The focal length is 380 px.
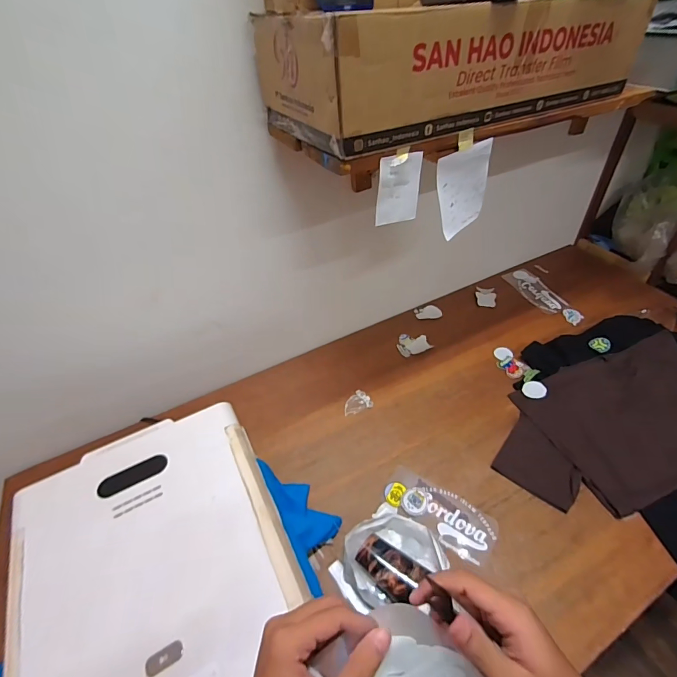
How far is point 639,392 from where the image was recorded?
3.080 feet

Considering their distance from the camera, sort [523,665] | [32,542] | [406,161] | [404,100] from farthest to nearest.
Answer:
1. [32,542]
2. [406,161]
3. [404,100]
4. [523,665]

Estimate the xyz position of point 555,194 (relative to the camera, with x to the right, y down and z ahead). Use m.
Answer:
(0.829, -0.549, 1.390)

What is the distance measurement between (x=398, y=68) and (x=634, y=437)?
94.6cm

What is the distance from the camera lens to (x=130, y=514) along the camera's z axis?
2.222 ft

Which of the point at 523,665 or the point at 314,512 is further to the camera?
the point at 314,512

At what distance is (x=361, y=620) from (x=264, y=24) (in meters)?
0.740

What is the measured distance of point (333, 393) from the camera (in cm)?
106.8

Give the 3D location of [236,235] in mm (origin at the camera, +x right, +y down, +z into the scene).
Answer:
(-282, -288, 1053)

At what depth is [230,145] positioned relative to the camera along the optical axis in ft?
3.059

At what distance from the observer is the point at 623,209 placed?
135.9 centimetres

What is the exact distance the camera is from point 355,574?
711 millimetres

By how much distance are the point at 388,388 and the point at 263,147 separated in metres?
0.720

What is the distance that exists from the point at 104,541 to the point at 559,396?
1.032 m

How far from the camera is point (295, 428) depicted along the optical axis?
100.6 cm

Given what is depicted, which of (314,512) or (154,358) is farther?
(154,358)

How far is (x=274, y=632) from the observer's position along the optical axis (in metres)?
0.281

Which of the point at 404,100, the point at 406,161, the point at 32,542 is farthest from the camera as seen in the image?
the point at 32,542

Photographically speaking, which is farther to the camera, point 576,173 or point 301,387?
point 576,173

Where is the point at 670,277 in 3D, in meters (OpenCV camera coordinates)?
(1.152, -0.212, 1.252)

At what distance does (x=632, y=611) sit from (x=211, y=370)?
1.121 m

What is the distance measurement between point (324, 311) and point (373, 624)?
1015 millimetres

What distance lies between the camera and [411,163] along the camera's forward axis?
569mm
